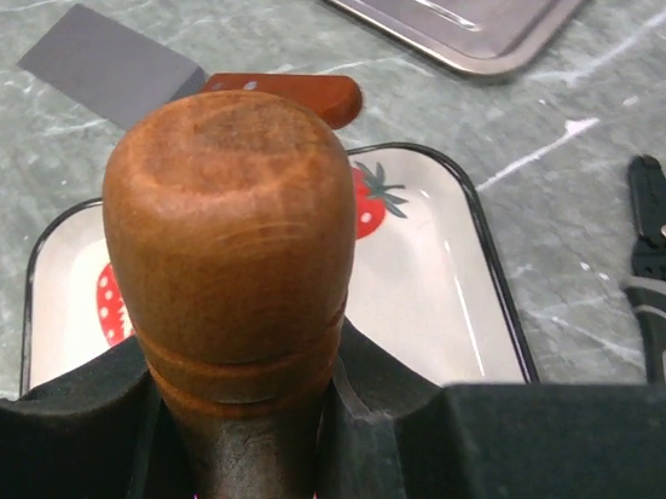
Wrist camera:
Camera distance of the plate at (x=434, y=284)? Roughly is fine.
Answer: 30 centimetres
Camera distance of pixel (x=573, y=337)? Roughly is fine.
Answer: 29 centimetres
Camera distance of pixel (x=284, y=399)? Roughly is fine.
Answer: 6 centimetres
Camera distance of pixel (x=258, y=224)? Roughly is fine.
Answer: 5 centimetres
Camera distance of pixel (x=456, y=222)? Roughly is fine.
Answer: 31 centimetres
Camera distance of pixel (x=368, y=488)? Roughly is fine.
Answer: 6 centimetres
